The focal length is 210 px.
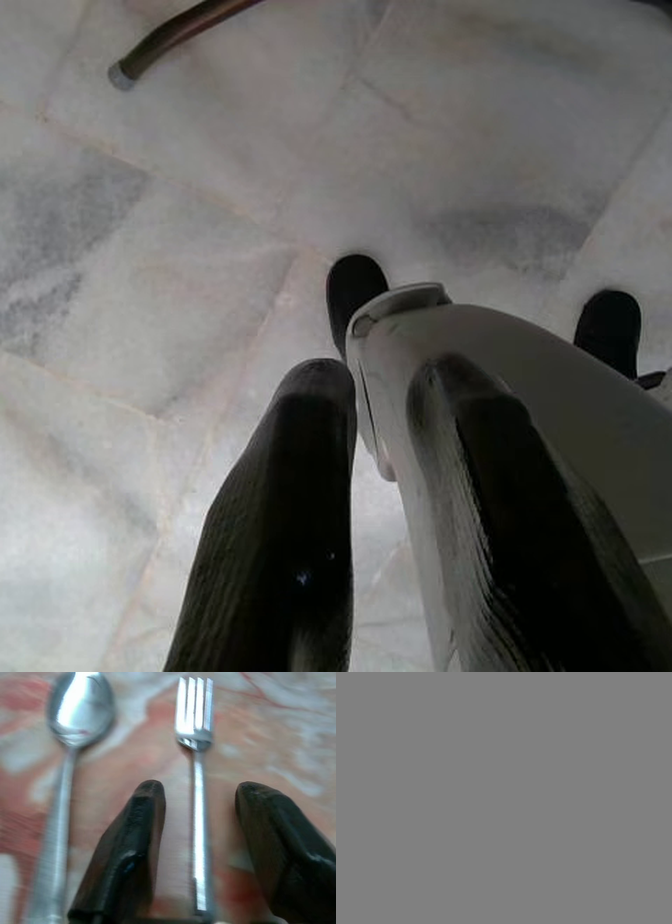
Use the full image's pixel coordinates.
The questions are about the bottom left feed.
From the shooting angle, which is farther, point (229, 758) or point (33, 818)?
point (229, 758)

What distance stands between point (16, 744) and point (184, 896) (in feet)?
0.40

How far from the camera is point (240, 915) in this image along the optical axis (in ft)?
0.26

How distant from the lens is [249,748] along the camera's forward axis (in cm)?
13.3

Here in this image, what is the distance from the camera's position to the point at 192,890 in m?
0.08

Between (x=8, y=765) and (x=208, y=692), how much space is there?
5.34 inches

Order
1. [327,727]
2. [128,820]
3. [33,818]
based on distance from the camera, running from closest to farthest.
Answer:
[128,820] → [33,818] → [327,727]

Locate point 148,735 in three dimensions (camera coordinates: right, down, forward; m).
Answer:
(-0.013, -0.038, 0.133)

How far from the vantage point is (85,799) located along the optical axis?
10.4cm

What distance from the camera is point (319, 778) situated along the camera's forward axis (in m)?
0.12

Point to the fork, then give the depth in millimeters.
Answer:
[196,792], 108 millimeters

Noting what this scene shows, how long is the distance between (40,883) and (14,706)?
121 mm

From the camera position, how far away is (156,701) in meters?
0.15

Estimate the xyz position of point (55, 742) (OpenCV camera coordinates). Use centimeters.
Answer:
(-6.6, -3.2, 12.4)

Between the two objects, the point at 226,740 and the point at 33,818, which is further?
the point at 226,740

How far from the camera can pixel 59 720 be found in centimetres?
11.6

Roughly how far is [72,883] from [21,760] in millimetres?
77

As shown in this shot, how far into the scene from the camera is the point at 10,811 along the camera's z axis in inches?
3.83
